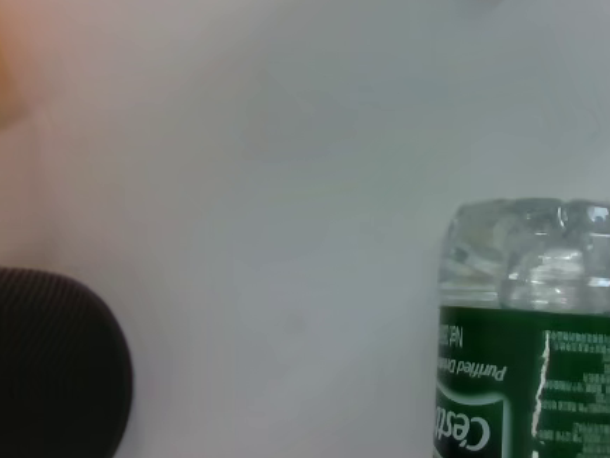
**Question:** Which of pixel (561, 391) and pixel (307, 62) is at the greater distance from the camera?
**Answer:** pixel (307, 62)

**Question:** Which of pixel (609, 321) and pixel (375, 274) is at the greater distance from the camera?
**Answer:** pixel (375, 274)

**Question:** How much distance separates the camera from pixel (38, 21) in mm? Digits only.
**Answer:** 317

